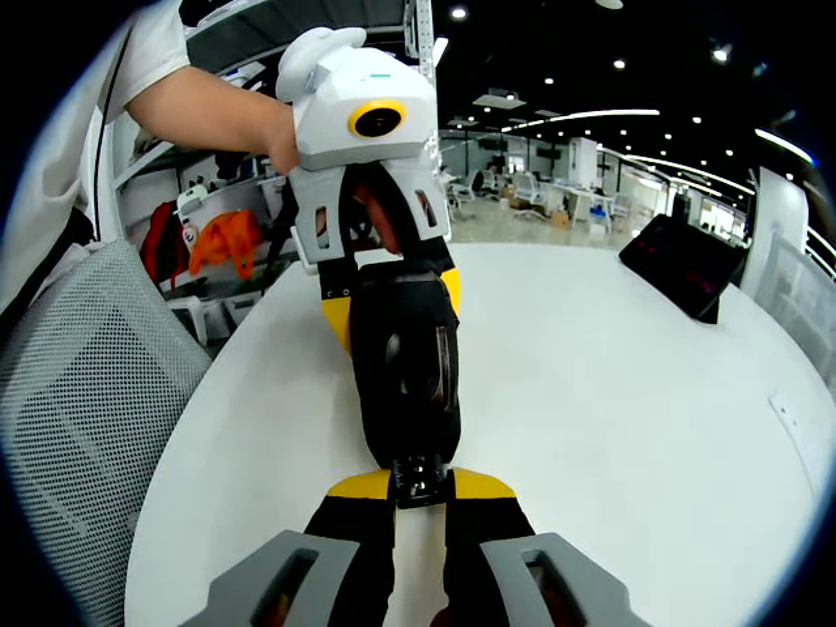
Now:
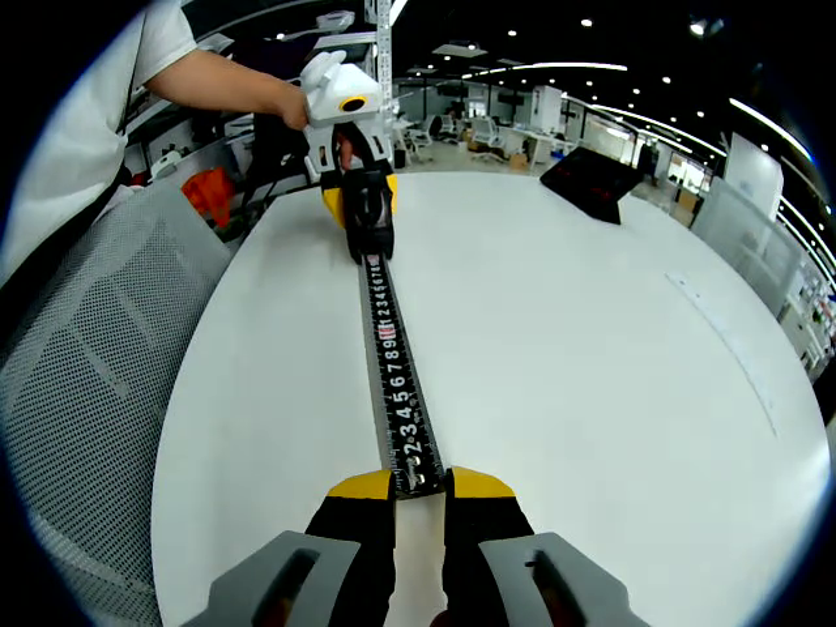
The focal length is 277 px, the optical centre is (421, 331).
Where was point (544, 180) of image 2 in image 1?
[623, 257]
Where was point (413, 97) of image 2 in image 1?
[455, 150]
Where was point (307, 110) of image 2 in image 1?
[295, 138]
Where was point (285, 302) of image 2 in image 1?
[252, 518]
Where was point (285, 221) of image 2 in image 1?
[288, 310]
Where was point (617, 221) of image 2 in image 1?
[714, 320]
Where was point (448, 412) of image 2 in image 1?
out of view
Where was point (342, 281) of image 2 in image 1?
hidden
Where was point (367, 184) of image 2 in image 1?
[401, 317]
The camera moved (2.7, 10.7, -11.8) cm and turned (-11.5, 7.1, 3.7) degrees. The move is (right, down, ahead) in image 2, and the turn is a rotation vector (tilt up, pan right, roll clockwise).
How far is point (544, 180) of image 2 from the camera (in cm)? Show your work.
In image 1: (623, 257)
Lens distortion: too large to triangulate
Depth: about 51.9 cm
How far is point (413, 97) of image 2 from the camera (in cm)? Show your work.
In image 1: (455, 150)
Lens distortion: too large to triangulate
Depth: about 375.6 cm
